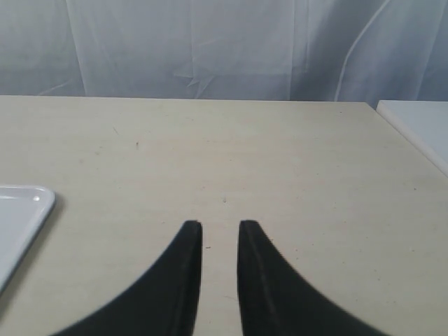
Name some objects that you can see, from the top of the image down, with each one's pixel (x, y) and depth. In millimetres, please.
- white plastic tray: [424, 124]; 605 mm
- white plastic tray: [24, 210]; 390 mm

